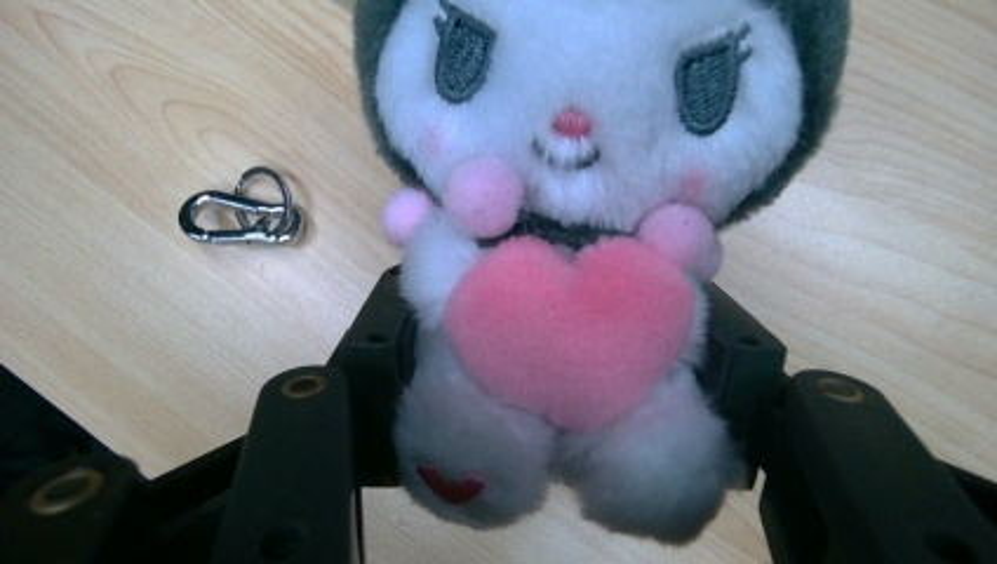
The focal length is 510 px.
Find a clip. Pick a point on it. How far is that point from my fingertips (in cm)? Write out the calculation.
Where the fingertips would meet: at (538, 311), depth ≈ 11.2 cm
Clip: at (271, 222), depth ≈ 21.3 cm
Ahead = object depth - fingertip depth = 21.3 - 11.2 = 10.1 cm
Right of the fingertips ≈ -10.3 cm
Down from the fingertips ≈ -3.1 cm
Total distance = √(ahead² + right² + down²) = √(10.1² + (-10.3)² + (-3.1)²) = 14.8 cm
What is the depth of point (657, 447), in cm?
7.2
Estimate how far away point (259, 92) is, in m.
0.22
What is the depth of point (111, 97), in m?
0.23
